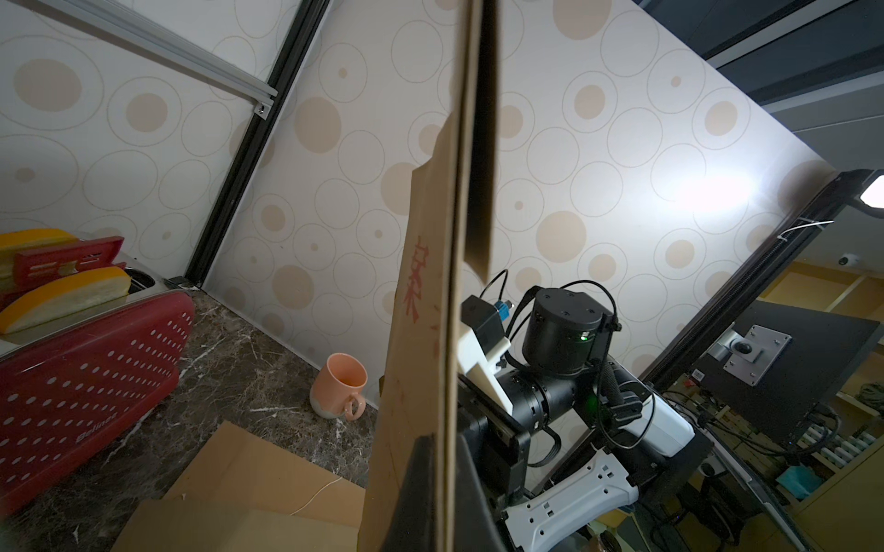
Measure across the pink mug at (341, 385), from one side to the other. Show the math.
Actual span ~ 10.0 cm
Edges: (313, 383), (362, 388)
Apparent span = sqrt((362 - 313)**2 + (388 - 383)**2) = 49 px
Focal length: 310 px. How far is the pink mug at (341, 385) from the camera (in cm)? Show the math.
Distance from the camera = focal length * actual span / apparent span = 310 * 10.0 / 49 = 63.3 cm
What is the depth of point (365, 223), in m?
0.707
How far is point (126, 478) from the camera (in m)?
0.378
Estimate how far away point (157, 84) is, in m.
0.456
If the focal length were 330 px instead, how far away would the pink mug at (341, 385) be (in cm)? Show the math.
Distance from the camera = focal length * actual span / apparent span = 330 * 10.0 / 49 = 67.3 cm
